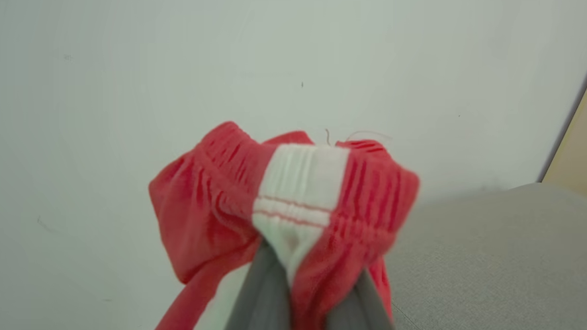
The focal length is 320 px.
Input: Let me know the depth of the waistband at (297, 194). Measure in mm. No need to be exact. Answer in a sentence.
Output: I'd say 76 millimetres.
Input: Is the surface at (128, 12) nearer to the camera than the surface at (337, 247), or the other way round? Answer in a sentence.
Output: The surface at (337, 247) is in front.
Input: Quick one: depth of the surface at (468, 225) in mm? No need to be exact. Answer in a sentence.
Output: I'd say 702 millimetres.
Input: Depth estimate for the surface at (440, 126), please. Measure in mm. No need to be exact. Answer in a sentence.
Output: The camera is 887 millimetres from the surface at (440, 126).
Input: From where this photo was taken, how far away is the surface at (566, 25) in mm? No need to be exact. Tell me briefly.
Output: Close to 1037 millimetres.
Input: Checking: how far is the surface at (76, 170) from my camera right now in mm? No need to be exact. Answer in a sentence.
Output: Its depth is about 463 millimetres.
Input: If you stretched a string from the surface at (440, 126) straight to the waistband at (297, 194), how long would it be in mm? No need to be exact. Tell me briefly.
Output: About 914 millimetres apart.
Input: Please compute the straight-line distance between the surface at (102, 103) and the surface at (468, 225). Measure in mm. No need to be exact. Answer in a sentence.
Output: My estimate is 733 millimetres.
